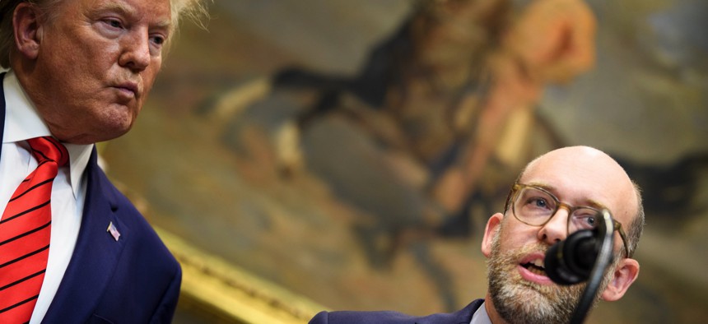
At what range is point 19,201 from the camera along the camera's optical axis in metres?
2.74

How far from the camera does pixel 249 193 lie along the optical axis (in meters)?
6.90

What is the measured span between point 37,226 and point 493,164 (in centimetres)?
427

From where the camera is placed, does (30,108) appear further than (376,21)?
No

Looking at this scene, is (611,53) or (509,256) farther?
(611,53)

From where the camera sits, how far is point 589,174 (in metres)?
2.77

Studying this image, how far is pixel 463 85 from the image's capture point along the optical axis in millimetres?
6613

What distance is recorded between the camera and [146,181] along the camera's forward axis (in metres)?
7.05

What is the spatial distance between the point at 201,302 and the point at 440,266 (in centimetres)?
180

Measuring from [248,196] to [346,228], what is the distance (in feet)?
2.78

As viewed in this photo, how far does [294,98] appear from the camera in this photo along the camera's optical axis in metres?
6.97

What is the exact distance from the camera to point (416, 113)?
6.69m

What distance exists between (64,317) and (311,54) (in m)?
4.45

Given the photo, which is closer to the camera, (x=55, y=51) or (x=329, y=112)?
(x=55, y=51)

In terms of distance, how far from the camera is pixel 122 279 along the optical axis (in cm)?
305

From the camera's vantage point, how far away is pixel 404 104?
671 centimetres

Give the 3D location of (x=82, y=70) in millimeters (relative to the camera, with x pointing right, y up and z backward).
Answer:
(-886, 300, -2795)

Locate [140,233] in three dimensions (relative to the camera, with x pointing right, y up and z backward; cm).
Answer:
(-81, -27, -326)

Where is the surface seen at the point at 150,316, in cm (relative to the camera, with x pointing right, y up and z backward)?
(-76, -57, -319)

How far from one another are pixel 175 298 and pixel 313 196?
3.53 m

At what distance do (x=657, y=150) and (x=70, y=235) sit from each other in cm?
439
